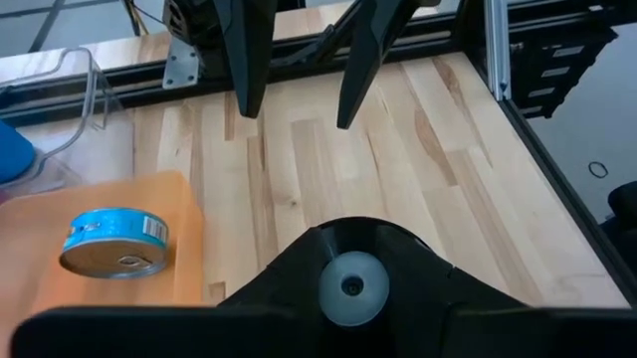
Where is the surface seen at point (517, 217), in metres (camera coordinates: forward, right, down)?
(0.335, 0.205, 0.037)

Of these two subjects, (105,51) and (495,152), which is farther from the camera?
(105,51)

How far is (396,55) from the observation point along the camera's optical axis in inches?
18.51

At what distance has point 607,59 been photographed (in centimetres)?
167.0

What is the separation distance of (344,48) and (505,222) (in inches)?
12.55

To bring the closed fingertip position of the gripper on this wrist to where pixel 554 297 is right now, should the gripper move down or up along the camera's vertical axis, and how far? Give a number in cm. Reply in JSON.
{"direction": "down", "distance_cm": 8.7}

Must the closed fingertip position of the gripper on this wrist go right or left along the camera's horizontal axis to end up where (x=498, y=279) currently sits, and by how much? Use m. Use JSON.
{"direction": "right", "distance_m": 0.157}

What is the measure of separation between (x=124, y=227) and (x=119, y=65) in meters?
0.369

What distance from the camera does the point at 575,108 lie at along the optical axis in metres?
1.512

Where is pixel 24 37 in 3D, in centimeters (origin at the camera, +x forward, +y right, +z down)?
(218.1, -202.6, -98.8)

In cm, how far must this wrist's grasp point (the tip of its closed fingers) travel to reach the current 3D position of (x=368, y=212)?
24.5

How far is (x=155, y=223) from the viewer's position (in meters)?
0.298

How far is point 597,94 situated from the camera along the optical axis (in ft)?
5.080

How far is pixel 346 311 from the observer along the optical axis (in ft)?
0.276

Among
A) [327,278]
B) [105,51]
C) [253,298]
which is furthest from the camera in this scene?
[105,51]

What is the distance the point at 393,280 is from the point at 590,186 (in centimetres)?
161.5

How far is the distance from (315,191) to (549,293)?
0.248 metres

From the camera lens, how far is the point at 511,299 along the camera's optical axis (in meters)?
0.062

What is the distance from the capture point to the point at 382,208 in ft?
1.157

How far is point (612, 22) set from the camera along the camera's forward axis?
48.0cm

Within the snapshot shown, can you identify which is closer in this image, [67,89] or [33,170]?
[33,170]

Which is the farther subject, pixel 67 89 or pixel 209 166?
pixel 67 89

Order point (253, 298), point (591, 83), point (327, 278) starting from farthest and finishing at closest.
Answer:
point (591, 83)
point (327, 278)
point (253, 298)

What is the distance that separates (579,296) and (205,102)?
48.7 cm

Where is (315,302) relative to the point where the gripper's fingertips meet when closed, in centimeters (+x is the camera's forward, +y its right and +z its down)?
(-3.2, -1.2, 1.0)

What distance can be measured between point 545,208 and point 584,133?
1.468 m

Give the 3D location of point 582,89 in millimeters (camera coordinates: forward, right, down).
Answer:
(1574, 1291, -460)
